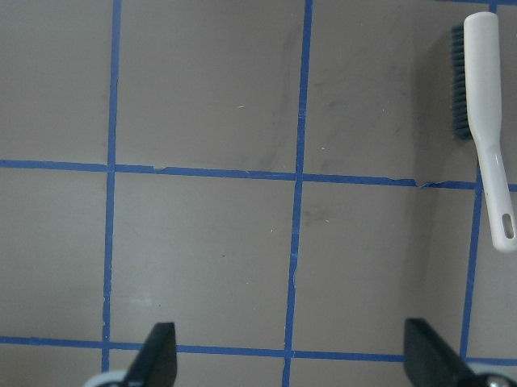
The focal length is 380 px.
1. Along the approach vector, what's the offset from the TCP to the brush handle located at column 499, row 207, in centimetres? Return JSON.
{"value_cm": 26.0}
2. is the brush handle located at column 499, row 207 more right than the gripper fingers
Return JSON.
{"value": true}
